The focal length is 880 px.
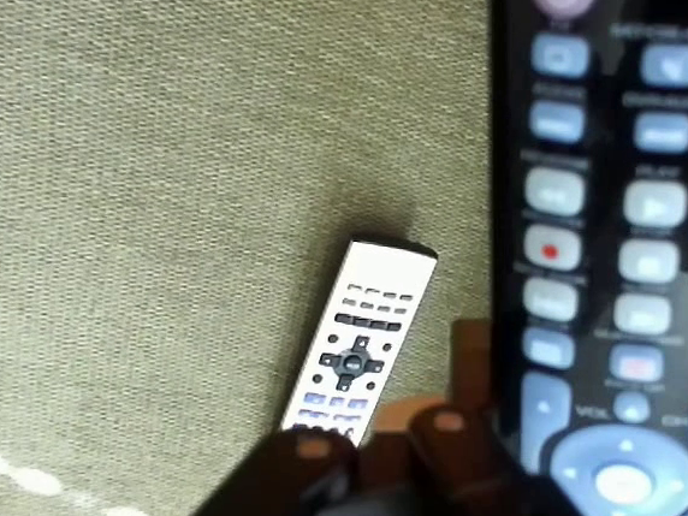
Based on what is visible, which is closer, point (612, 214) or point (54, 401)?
point (612, 214)

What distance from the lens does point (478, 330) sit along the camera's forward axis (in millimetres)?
157

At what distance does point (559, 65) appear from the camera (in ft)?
0.380

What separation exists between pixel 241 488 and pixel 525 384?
2.09 inches

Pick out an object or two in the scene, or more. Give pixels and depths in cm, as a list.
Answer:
- black remote (663,132): 11.5 cm
- silver-white remote (361,338): 50.0 cm

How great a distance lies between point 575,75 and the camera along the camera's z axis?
4.56 inches

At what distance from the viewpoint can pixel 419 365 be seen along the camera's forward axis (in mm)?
545

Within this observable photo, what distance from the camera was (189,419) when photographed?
0.520 m

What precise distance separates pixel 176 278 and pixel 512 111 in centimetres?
37.5

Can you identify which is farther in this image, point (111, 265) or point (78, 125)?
point (111, 265)

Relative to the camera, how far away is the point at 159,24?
42.5 cm

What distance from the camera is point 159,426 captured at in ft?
1.701

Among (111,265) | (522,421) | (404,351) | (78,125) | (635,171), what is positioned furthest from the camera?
(404,351)

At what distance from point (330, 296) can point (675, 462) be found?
1.220ft

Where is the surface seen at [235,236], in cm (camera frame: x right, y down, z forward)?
(-5.6, -1.1, 47.7)

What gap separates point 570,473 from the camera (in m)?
0.145

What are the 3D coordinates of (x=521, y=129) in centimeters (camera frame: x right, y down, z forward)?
(2.5, -1.8, 12.4)

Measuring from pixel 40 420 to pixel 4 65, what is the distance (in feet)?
0.629
